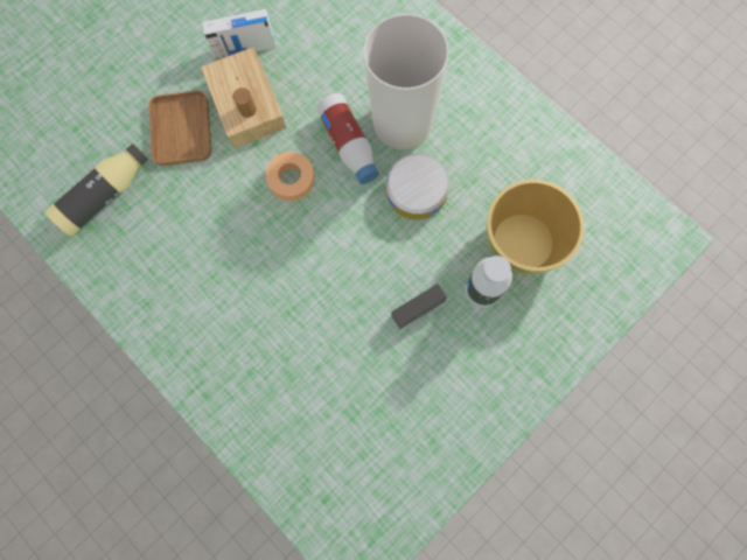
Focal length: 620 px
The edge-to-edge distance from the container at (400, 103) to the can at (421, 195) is 0.8 in.
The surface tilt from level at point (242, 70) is 0 degrees.
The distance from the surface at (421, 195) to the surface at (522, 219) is 5.6 in.
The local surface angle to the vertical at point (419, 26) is 1 degree.
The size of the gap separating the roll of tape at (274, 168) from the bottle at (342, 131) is 1.6 in.
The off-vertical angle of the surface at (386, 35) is 2 degrees.
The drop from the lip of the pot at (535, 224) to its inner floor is 2.9 in.
